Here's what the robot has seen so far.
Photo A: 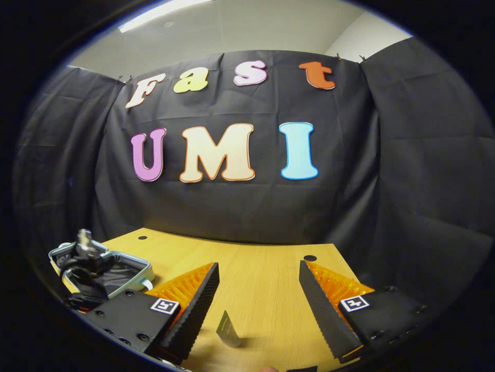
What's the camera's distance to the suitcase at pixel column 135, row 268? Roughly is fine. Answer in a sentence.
Seen from the camera, the suitcase at pixel column 135, row 268 lies at a depth of 406 mm.
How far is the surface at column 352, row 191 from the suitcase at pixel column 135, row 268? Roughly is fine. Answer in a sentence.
The straight-line distance between the surface at column 352, row 191 and the suitcase at pixel column 135, row 268 is 1012 mm.
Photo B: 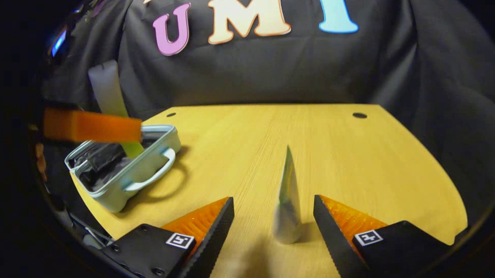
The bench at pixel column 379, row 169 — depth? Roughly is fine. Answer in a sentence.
The estimated depth of the bench at pixel column 379, row 169 from the camera is 250 mm.
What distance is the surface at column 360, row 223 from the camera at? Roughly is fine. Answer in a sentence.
Seen from the camera, the surface at column 360, row 223 lies at a depth of 81 mm.
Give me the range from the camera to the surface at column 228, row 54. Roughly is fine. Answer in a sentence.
In camera coordinates, the surface at column 228, row 54 has a depth of 627 mm.
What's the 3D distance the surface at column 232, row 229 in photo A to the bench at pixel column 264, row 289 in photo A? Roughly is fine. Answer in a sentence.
The bench at pixel column 264, row 289 in photo A lies at a distance from the surface at column 232, row 229 in photo A of about 406 mm.
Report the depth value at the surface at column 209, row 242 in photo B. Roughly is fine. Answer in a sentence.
Measured from the camera, the surface at column 209, row 242 in photo B is 85 mm away.
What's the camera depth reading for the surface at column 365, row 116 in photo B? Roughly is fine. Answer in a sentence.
From the lens, the surface at column 365, row 116 in photo B is about 473 mm away.
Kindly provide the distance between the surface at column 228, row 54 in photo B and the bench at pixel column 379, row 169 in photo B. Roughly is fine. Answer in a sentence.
The Euclidean distance from the surface at column 228, row 54 in photo B to the bench at pixel column 379, row 169 in photo B measures 720 mm.
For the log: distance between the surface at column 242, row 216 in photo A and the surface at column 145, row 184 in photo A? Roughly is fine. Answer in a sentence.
Between the surface at column 242, row 216 in photo A and the surface at column 145, row 184 in photo A, the distance is 585 mm.
